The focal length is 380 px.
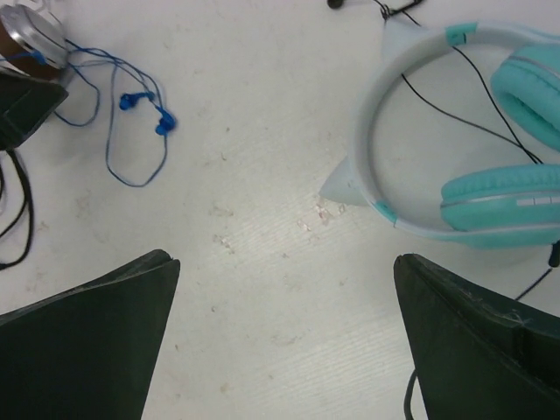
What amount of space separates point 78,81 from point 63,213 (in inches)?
6.24

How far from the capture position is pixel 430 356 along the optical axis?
0.352 ft

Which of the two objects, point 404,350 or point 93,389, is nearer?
point 93,389

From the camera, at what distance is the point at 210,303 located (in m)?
0.396

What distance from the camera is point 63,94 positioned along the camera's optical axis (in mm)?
372

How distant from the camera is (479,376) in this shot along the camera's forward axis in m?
0.079

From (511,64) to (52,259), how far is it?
51.2cm

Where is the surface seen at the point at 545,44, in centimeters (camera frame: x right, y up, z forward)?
(17.8, 11.1, 24.6)

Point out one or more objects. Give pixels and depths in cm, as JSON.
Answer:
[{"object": "teal headphones", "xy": [509, 197], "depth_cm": 24.0}]

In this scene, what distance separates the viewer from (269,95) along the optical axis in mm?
377

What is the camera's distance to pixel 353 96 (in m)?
0.351

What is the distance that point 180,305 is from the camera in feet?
1.337

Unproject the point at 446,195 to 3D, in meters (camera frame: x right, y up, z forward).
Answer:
(0.124, 0.011, 0.277)

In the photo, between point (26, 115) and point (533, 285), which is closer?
point (533, 285)

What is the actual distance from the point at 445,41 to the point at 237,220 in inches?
9.68

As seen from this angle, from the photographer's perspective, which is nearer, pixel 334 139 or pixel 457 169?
pixel 457 169

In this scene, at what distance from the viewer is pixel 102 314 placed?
0.091m

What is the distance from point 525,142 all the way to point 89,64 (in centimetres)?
46.6
